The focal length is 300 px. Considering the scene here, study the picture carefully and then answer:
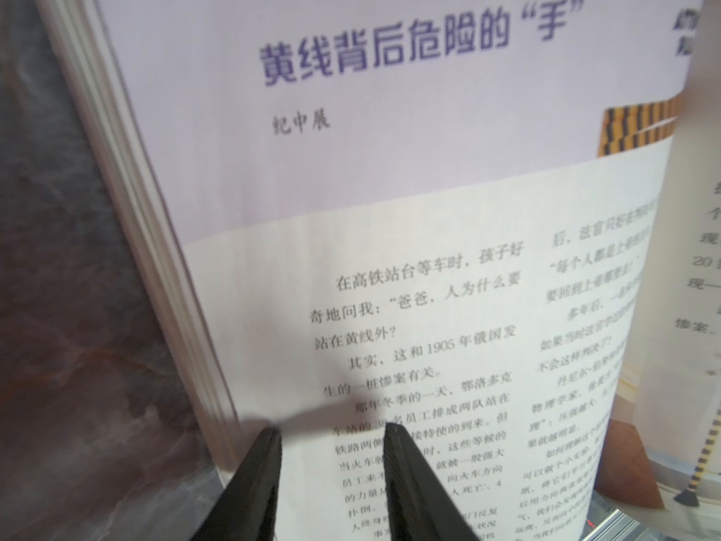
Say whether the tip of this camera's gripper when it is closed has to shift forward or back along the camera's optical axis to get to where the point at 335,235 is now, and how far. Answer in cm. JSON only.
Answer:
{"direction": "back", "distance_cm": 2.2}

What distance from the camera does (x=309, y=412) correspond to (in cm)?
9.6

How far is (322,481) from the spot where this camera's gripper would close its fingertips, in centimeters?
2.4

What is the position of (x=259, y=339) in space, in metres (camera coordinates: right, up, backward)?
(-0.029, -0.018, -0.082)

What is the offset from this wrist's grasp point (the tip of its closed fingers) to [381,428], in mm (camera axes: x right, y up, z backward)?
(16, -1, -11)

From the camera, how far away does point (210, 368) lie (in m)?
0.08

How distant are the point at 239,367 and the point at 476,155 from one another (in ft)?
0.26

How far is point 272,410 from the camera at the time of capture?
0.09 meters

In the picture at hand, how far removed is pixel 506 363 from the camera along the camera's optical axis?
0.333ft

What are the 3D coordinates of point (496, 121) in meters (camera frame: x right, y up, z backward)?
(0.029, 0.030, -0.068)

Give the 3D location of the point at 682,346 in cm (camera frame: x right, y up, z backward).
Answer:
(12.0, -2.7, -12.5)

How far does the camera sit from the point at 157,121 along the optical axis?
58mm

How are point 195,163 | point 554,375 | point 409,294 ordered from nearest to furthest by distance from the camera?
point 195,163, point 409,294, point 554,375

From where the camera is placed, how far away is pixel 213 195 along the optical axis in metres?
0.07

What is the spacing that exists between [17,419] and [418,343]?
0.10 metres

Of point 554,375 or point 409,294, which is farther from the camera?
point 554,375

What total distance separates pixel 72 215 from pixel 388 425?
9.4cm

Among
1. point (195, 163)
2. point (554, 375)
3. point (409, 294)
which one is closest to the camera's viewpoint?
point (195, 163)

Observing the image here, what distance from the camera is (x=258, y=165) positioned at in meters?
0.06

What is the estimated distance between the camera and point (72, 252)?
6.1cm

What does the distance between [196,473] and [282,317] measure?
0.06 metres

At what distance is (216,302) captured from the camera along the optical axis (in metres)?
0.07

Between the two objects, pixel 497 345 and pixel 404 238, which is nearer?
pixel 404 238

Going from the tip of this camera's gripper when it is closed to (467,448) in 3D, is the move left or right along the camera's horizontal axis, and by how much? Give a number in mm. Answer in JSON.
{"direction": "right", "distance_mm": 48}

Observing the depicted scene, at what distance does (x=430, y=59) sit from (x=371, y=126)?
1.6cm

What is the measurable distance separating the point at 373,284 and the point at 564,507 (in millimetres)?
148

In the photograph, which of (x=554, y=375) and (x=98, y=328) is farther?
(x=554, y=375)
